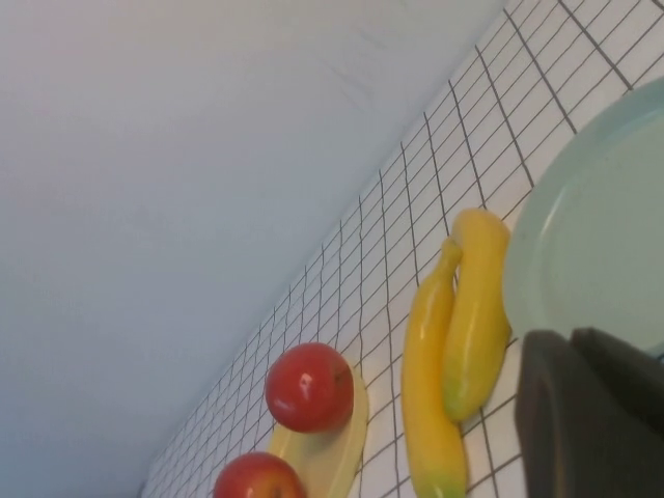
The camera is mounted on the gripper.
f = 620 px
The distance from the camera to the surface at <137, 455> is 114.6 centimetres.
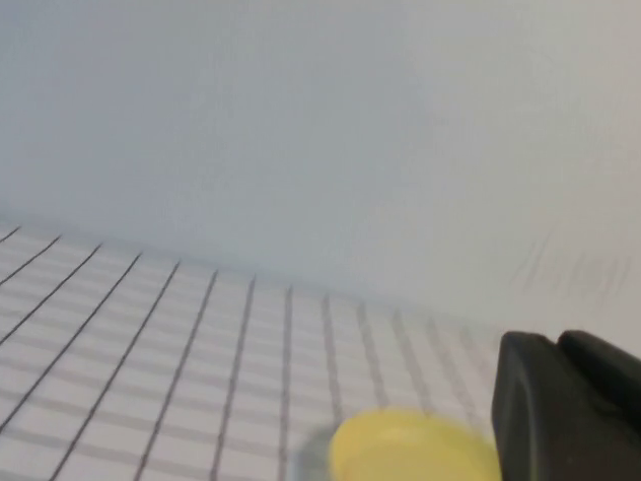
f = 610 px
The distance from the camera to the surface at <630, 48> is 71.3 centimetres.
